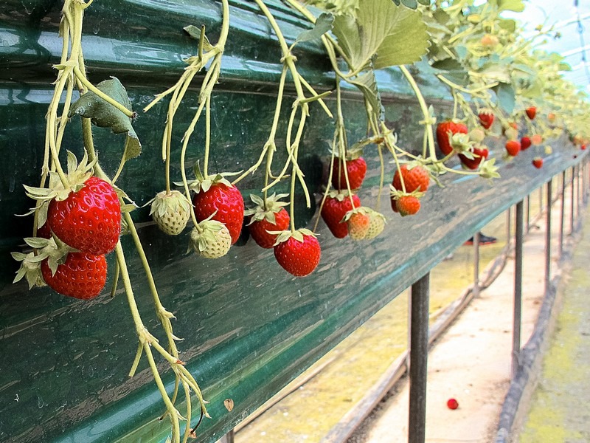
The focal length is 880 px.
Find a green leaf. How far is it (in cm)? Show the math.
Pixel: (109, 113)
Endpoints: (91, 91), (140, 152)
Span in the image = sqrt((140 - 91)**2 + (152 - 91)**2) = 78 px
Physical span ~ 3.6 cm
Distance = focal length * physical span / span in the image = 880 * 3.6 / 78 = 40.6 cm
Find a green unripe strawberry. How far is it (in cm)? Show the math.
Pixel: (170, 212)
Endpoints: (164, 190), (175, 235)
Span in the image = sqrt((175 - 164)**2 + (235 - 190)**2) = 46 px
Physical span ~ 2.7 cm
Distance = focal length * physical span / span in the image = 880 * 2.7 / 46 = 51.7 cm
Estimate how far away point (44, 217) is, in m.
0.431
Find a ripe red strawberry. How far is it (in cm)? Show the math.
Pixel: (88, 218)
Endpoints: (60, 239), (116, 195)
Span in the image = sqrt((116 - 60)**2 + (239 - 195)**2) = 71 px
Physical span ~ 3.4 cm
Distance = focal length * physical span / span in the image = 880 * 3.4 / 71 = 42.1 cm
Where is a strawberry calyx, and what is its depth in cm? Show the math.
Pixel: (59, 186)
Endpoints: (25, 215), (95, 159)
Span in the image = sqrt((95 - 25)**2 + (215 - 159)**2) = 90 px
Physical span ~ 4.3 cm
Distance = focal length * physical span / span in the image = 880 * 4.3 / 90 = 42.0 cm
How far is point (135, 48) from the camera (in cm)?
56.6
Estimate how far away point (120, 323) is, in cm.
58.3
